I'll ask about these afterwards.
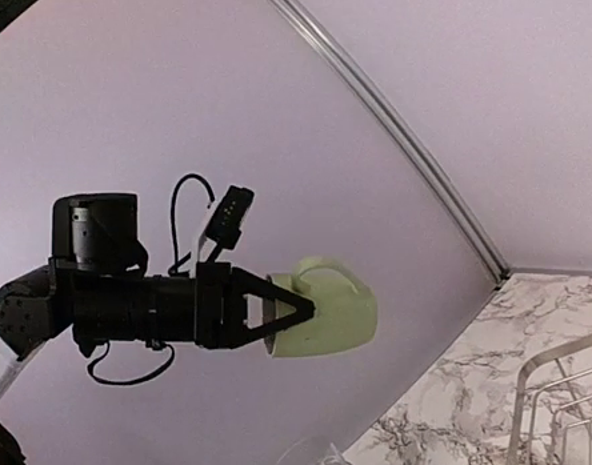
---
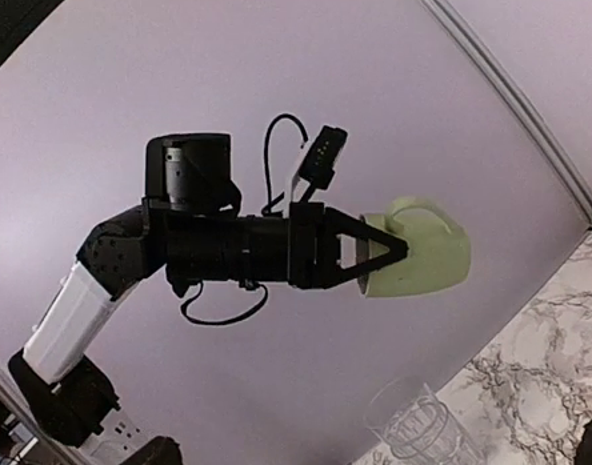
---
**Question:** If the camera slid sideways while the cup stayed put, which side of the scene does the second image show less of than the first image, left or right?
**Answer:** right

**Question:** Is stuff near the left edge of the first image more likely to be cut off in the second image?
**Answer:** no

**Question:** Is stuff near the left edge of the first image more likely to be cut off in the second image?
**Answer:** no

